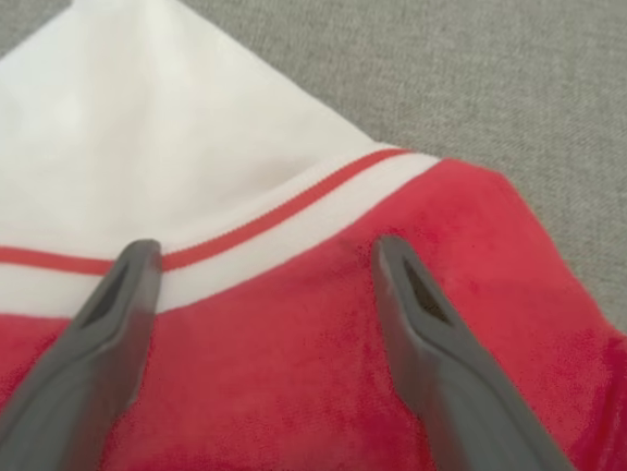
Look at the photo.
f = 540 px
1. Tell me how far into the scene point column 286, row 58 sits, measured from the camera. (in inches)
6.0
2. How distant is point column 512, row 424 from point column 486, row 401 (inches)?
0.2
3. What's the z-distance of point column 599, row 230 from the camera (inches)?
5.3
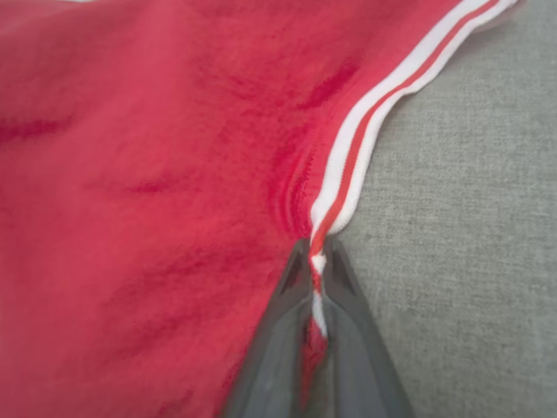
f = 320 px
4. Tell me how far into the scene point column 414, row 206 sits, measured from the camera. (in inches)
3.8
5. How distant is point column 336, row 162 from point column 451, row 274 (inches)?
2.1
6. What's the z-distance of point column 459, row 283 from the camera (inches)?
3.1
